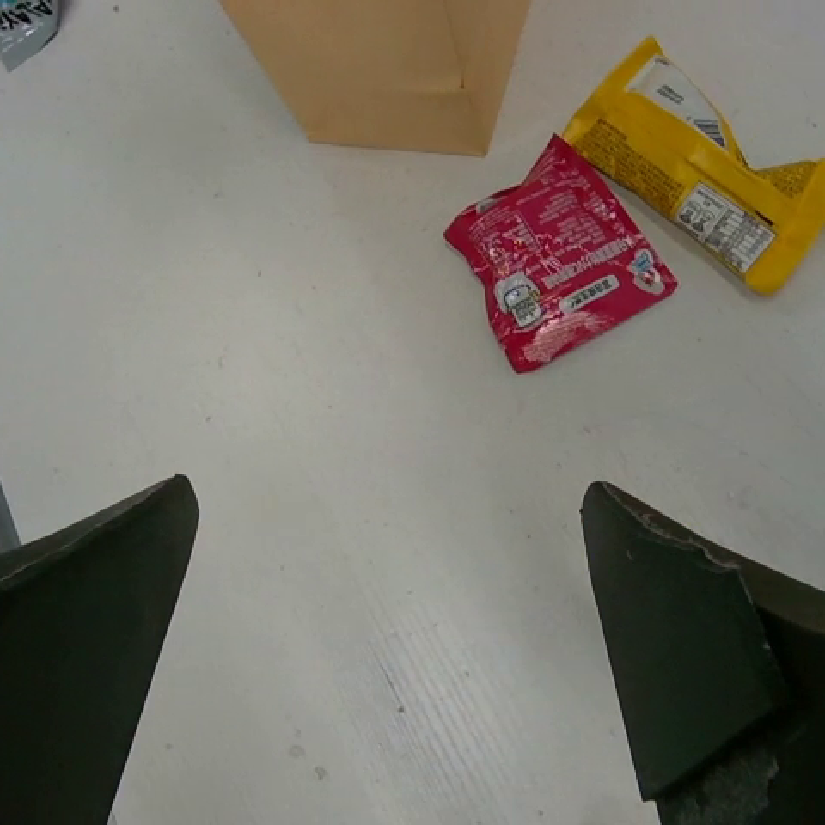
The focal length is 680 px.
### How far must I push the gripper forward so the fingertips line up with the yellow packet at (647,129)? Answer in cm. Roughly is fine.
23 cm

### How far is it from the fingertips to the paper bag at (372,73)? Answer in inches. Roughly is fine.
10 in

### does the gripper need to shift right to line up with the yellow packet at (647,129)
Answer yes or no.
Yes

